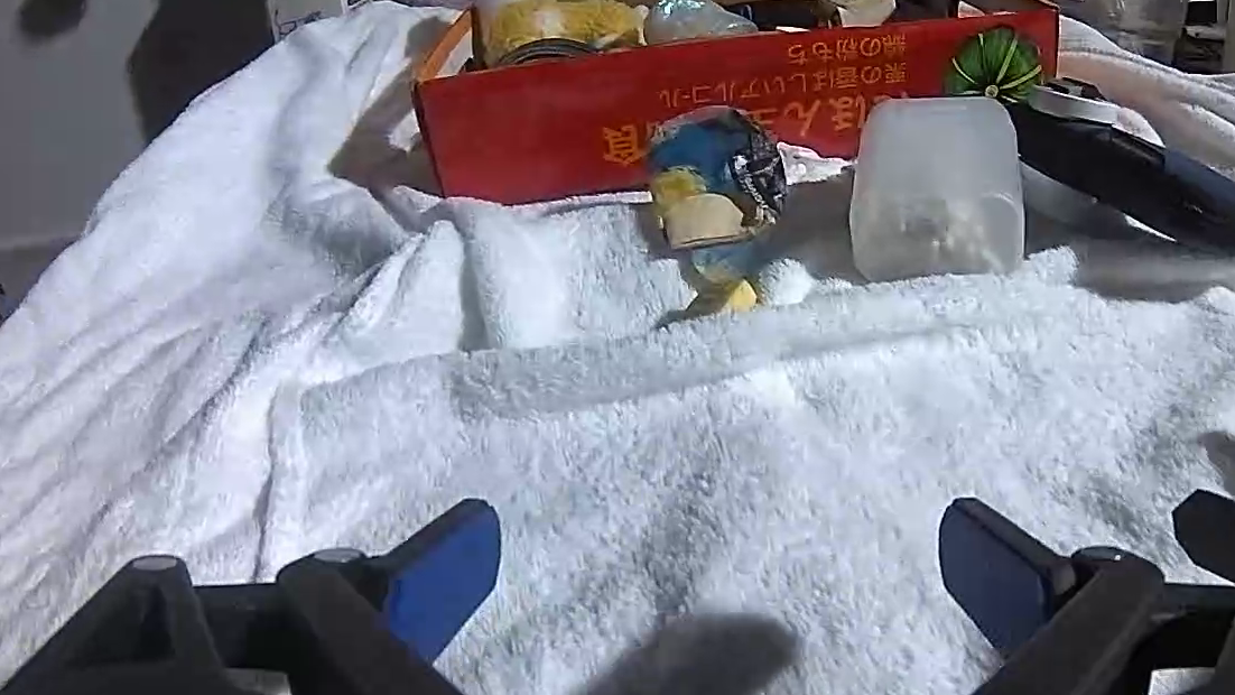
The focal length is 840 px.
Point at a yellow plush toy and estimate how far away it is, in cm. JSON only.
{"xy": [553, 3], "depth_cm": 50.7}
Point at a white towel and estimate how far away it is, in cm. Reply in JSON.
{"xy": [732, 429], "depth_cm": 24.9}
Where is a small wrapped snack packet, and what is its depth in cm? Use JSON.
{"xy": [721, 194], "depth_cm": 33.6}
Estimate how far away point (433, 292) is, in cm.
29.6
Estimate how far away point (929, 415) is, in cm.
25.0
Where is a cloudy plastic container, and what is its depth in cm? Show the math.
Pixel: (939, 188)
Opposite edges: (930, 99), (940, 274)
Size in the image = √((940 − 930)² + (274 − 99)²) = 175 px
Physical size ≈ 6.6 cm
Depth = focal length × physical size ÷ size in the image = 840 × 6.6 ÷ 175 = 31.7 cm
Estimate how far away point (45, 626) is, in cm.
16.5
